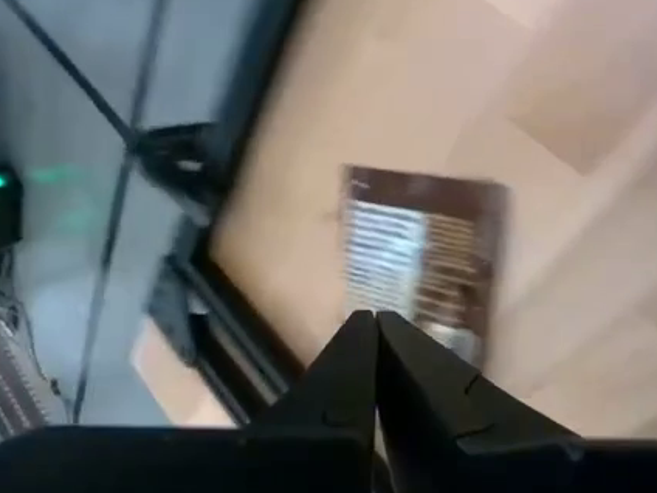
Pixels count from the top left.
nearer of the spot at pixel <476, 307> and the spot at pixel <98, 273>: the spot at pixel <476, 307>
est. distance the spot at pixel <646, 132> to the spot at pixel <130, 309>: 2.32 m
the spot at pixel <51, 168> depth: 2.40 m
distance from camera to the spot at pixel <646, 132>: 0.17 m
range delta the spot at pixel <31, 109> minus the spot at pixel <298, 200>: 2.11 m
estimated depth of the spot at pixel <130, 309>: 2.24 m
